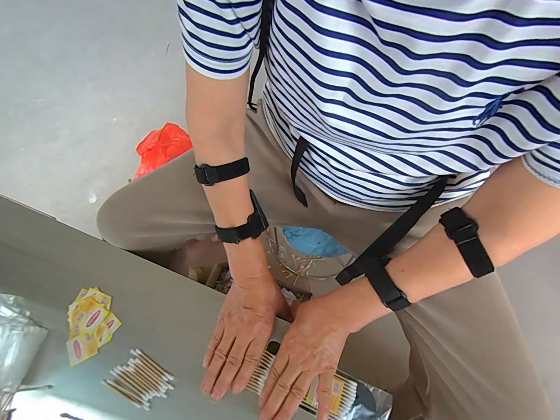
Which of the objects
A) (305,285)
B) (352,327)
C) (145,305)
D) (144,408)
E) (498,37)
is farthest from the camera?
(305,285)

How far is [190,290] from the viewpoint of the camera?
17.45 inches

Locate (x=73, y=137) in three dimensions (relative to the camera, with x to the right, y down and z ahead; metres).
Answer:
(-0.905, -0.318, 1.195)

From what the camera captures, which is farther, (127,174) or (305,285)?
(127,174)

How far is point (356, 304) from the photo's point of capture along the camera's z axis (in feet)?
1.095

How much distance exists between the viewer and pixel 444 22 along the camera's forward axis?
160 millimetres

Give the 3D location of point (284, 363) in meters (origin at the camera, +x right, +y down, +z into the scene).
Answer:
(0.006, 0.210, 0.375)

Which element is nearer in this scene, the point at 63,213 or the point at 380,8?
the point at 380,8

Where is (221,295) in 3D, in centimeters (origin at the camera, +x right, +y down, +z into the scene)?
(-9.4, 13.7, 43.7)

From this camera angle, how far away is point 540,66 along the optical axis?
0.163 meters

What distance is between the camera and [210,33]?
233 millimetres

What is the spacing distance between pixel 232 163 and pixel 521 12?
0.284 meters

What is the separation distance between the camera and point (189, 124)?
32.0 centimetres

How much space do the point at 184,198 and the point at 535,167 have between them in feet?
1.416

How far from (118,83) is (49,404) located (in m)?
1.432

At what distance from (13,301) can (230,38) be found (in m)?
0.543

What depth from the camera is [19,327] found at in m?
0.420

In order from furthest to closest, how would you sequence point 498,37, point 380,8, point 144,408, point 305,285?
point 305,285 > point 144,408 > point 380,8 > point 498,37

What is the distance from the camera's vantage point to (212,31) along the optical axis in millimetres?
233

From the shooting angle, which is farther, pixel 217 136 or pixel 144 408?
pixel 144 408

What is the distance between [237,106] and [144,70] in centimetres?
140.2

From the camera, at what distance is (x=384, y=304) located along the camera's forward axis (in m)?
0.319

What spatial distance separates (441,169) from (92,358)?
0.529m
